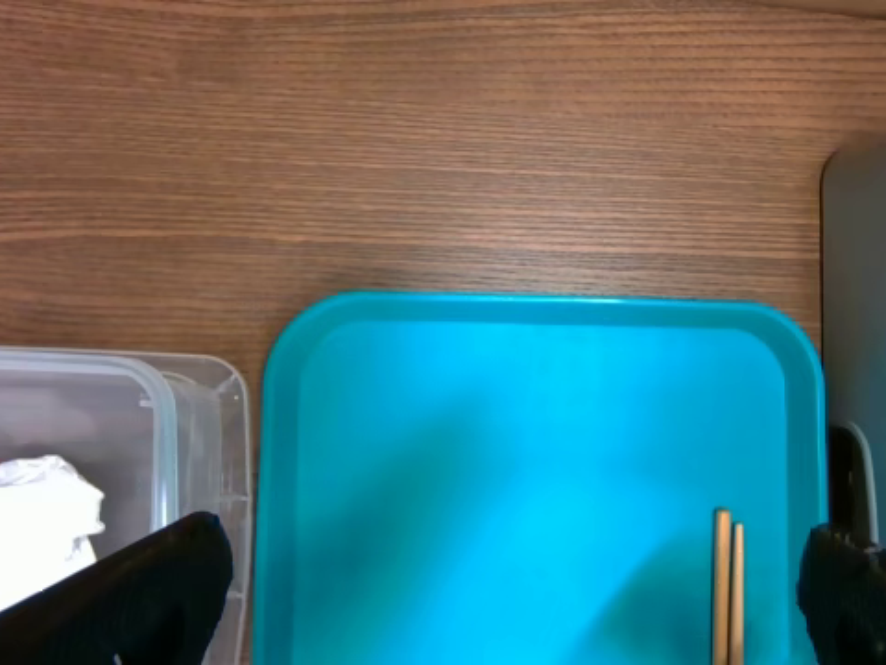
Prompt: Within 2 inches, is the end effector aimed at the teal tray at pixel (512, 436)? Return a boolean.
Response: false

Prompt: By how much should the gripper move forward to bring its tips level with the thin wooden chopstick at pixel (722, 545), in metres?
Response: 0.175 metres ahead.

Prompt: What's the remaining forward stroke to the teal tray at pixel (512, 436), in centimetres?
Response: Approx. 19.3 centimetres.

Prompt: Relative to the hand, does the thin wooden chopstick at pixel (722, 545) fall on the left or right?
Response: Right, that's it.

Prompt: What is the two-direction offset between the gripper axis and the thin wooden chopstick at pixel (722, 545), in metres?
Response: Move the gripper 0.114 metres to the right and 0.179 metres down.

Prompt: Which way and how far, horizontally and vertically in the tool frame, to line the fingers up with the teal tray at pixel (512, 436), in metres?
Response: The in-plane displacement from the gripper axis to the teal tray at pixel (512, 436) amounts to 0.002 metres to the left and 0.119 metres down.

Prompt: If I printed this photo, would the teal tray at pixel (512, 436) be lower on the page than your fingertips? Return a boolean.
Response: False.

